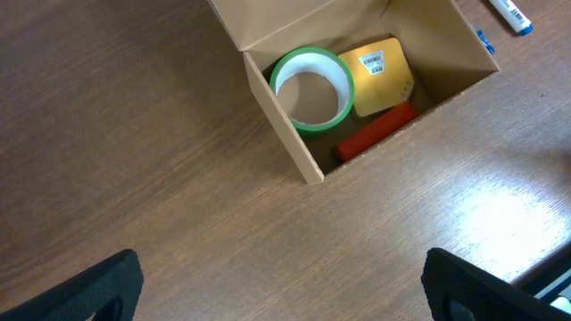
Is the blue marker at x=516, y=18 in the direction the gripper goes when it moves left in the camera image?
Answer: No
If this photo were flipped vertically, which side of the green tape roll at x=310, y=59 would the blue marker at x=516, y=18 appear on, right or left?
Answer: Right
